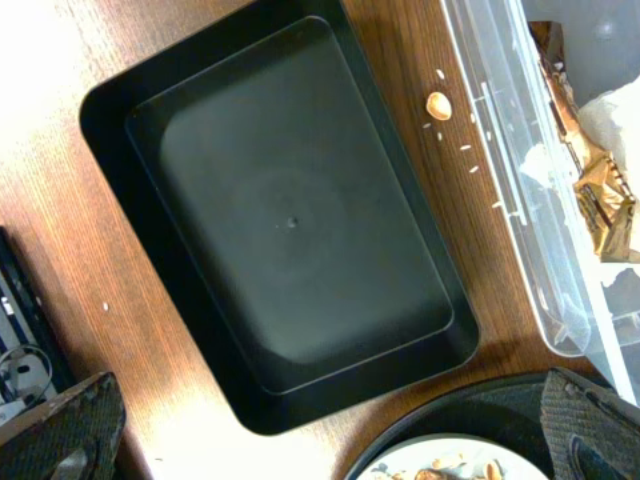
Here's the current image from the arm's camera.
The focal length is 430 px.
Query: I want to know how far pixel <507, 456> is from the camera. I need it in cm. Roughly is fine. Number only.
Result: 33
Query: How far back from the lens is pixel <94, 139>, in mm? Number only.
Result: 294
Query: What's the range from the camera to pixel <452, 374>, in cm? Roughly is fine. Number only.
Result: 34
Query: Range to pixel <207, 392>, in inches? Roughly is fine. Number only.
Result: 14
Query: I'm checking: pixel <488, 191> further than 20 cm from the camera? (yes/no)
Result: yes
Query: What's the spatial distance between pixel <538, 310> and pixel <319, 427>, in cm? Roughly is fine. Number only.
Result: 20
